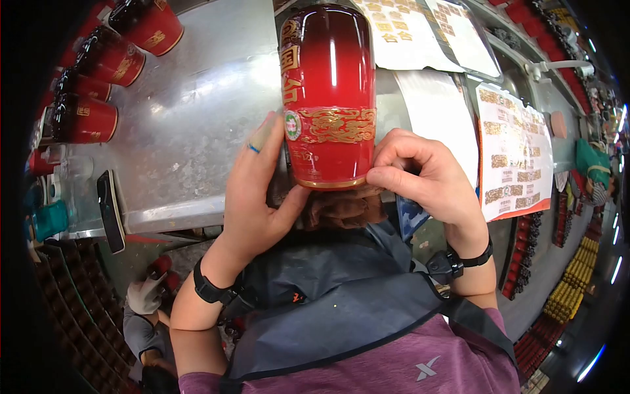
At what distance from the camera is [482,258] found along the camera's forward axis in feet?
0.661

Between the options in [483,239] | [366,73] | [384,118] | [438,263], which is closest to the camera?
[366,73]

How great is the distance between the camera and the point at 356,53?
13.7 centimetres

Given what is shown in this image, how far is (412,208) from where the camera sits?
7.72 inches

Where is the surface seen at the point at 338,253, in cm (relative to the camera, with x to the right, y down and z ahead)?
(1.0, 7.7, 27.9)

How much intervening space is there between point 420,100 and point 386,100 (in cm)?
5.9

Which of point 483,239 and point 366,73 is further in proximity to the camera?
point 483,239

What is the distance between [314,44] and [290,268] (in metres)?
0.259

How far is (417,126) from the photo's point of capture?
273mm

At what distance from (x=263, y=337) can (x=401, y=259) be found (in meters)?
0.278

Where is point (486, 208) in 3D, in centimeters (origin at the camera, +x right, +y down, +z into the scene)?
(30.7, 1.7, 31.3)

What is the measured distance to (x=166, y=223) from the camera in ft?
0.767

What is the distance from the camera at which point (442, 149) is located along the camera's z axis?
0.161 m

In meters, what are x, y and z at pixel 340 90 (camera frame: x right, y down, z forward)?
(0.007, -0.088, 0.148)

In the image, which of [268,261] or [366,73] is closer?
[366,73]

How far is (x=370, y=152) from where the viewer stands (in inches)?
7.01

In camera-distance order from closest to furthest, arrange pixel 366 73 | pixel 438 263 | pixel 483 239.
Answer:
pixel 366 73 < pixel 483 239 < pixel 438 263

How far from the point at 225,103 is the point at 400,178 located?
0.787 feet

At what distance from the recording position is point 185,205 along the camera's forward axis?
0.237 meters

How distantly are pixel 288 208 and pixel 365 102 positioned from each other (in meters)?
0.124

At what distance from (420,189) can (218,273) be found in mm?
244

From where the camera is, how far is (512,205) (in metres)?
0.335
